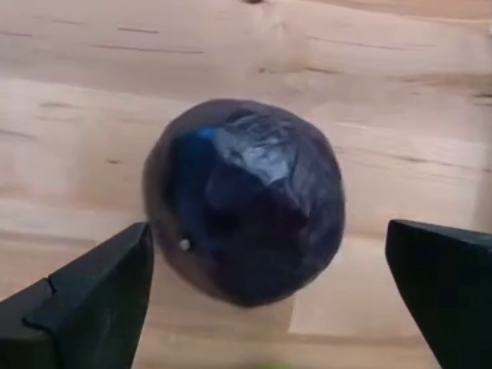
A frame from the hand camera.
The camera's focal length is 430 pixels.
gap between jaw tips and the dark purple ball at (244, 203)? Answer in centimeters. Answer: About 1.2 centimeters
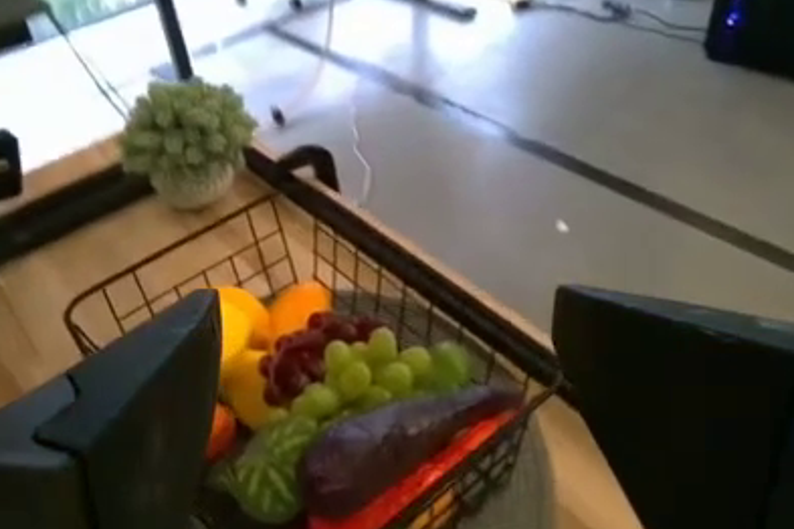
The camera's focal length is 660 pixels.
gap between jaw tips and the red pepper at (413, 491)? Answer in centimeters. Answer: About 27.4 centimeters
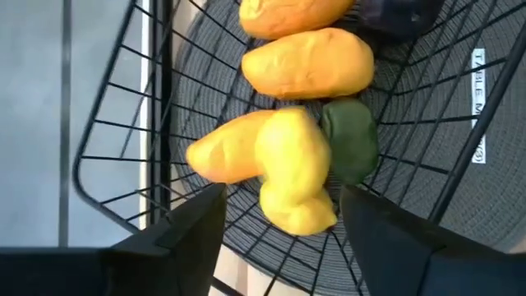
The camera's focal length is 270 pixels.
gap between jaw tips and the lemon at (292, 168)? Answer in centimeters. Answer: About 7.7 centimeters
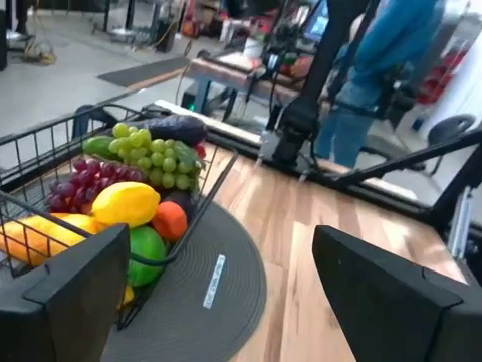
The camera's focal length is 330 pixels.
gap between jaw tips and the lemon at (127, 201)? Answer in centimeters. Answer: About 22.4 centimeters
